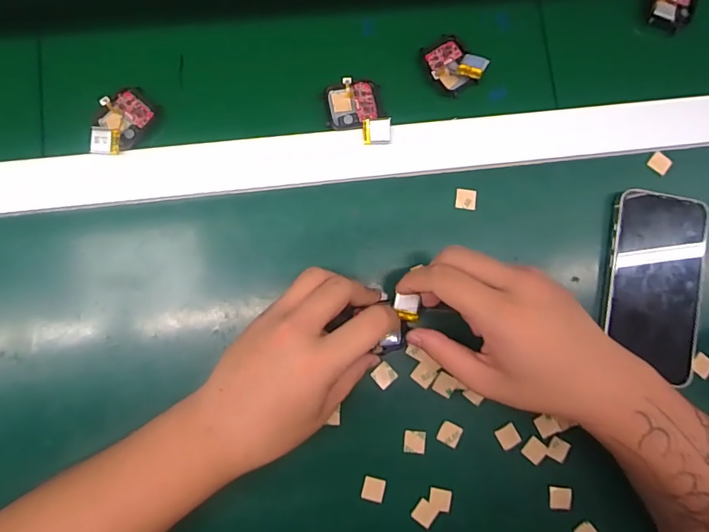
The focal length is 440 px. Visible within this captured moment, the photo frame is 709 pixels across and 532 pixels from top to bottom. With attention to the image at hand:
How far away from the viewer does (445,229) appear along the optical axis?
1.159ft

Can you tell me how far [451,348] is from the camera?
0.298 metres

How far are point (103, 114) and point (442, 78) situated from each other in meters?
0.265

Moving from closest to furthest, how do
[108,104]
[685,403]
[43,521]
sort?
[43,521]
[685,403]
[108,104]

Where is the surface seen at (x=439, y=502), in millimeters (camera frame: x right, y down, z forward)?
(63, 175, 333)

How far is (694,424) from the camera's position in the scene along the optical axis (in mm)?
283

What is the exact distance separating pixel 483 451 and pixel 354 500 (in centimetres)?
10.3

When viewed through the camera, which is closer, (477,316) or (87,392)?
(477,316)

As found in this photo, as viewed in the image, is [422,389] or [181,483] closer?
[181,483]

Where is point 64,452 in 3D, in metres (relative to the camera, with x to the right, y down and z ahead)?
(-0.209, 0.135, 0.308)

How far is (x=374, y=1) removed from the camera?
1022mm

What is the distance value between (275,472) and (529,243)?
0.259m

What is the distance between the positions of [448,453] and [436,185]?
0.668 ft

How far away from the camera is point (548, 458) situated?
0.344 m

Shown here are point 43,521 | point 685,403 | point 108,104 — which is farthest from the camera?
point 108,104

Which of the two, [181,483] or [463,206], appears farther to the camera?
[463,206]

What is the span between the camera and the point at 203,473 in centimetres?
25.7

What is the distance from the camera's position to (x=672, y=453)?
0.273 m

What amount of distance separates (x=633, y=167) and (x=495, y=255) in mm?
139

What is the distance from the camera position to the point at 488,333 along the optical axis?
10.46 inches

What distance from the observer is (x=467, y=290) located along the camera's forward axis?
26.8 cm

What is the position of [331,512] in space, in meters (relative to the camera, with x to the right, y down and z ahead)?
(-0.017, 0.177, 0.320)

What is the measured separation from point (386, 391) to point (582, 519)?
175 mm
